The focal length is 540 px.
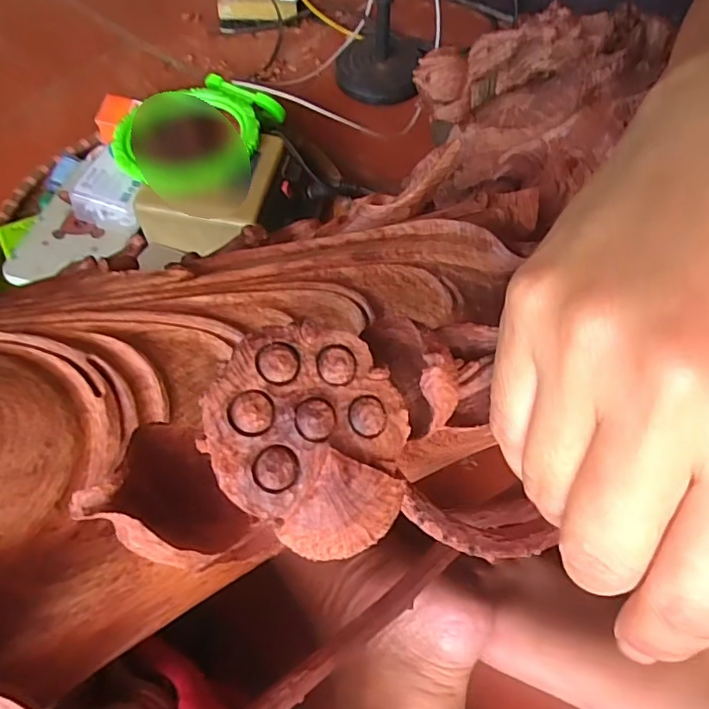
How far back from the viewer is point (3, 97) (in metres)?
0.625

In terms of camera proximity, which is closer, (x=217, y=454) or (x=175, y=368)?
(x=217, y=454)

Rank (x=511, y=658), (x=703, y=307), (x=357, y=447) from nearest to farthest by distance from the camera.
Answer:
(x=703, y=307), (x=357, y=447), (x=511, y=658)

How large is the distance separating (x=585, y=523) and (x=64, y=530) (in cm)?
12.7

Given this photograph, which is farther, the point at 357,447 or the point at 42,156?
the point at 42,156

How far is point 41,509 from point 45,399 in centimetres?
2.8

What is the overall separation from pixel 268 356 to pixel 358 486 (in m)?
0.033

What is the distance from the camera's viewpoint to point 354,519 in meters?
0.114

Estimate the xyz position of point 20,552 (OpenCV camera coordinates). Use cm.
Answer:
(-8.2, 4.9, 13.4)

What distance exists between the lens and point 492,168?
322mm

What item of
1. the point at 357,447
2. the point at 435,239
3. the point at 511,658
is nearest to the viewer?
the point at 357,447

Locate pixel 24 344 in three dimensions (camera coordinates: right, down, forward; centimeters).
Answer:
(-9.2, -0.3, 15.1)

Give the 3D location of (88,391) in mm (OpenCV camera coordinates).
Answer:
(-74, 10, 150)

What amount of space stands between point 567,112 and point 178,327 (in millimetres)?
242

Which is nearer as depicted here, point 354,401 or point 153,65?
point 354,401

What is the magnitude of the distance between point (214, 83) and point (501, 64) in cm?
33.0

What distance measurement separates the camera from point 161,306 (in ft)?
0.567

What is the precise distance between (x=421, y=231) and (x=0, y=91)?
2.132ft

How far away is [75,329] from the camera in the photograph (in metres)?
0.159

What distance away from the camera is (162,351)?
0.166 meters

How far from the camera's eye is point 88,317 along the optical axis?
0.163 m

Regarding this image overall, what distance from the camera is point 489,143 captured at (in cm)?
31.3

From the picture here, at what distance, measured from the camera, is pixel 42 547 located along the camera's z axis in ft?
0.450
